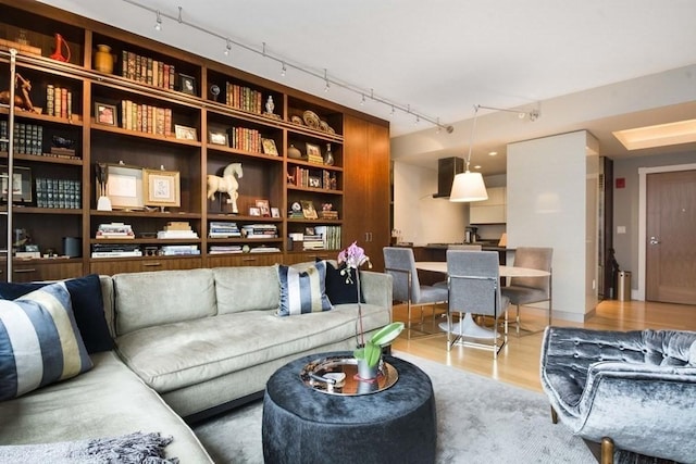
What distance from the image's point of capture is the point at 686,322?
173 inches

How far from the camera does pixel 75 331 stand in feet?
5.35

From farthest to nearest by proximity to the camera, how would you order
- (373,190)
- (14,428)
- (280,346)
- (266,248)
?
1. (373,190)
2. (266,248)
3. (280,346)
4. (14,428)

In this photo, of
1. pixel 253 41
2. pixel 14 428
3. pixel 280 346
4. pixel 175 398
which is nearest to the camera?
pixel 14 428

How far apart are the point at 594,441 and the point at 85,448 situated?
1.67 metres

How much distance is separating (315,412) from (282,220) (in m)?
2.90

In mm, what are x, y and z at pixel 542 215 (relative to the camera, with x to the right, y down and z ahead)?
(2542, -214, 4730)

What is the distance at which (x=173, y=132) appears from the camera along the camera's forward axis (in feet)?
11.3

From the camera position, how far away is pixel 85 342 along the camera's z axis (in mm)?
1805

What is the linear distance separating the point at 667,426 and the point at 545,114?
3966 millimetres

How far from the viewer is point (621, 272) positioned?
19.4ft

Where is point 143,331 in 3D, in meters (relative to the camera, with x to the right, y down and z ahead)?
(-1.23, 0.60, 2.16)

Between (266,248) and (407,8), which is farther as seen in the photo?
(266,248)

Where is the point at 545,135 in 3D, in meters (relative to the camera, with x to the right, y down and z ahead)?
(2.51, -1.23, 4.59)

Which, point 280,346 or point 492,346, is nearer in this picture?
point 280,346

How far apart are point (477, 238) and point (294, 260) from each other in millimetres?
4914

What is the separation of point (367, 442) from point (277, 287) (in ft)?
6.05

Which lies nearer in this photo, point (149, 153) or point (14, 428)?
point (14, 428)

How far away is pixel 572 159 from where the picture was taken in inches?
175

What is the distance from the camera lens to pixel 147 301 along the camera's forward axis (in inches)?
90.7

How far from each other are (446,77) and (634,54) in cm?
161

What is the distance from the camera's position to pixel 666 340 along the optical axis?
1.67m

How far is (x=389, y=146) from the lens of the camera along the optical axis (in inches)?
221
